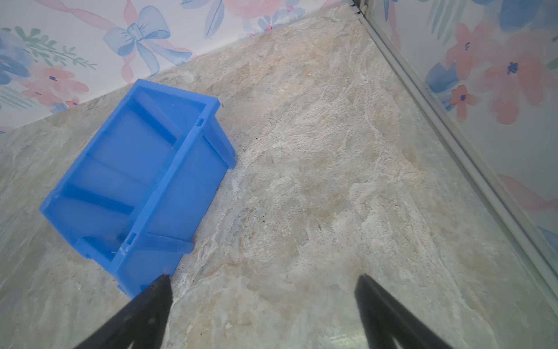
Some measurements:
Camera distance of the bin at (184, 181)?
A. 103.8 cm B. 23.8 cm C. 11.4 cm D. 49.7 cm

B.

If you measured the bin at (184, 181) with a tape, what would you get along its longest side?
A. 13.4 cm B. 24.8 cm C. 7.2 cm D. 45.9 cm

B.

